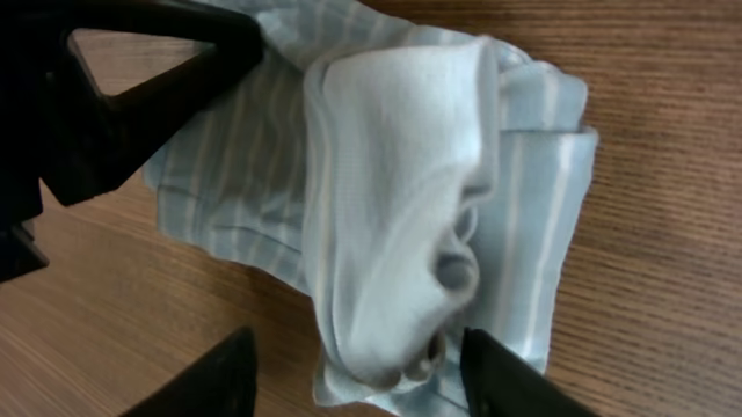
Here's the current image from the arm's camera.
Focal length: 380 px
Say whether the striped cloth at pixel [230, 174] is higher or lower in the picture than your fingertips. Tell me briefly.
In the picture, the striped cloth at pixel [230, 174] appears higher than the fingertips.
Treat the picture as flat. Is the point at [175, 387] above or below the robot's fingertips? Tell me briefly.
The point at [175, 387] appears below the robot's fingertips in the picture.
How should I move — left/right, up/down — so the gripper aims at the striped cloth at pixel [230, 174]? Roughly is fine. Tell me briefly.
Translate 6 cm left and 2 cm up.
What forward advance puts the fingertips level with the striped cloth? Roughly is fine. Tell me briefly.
Approximately 7 cm.
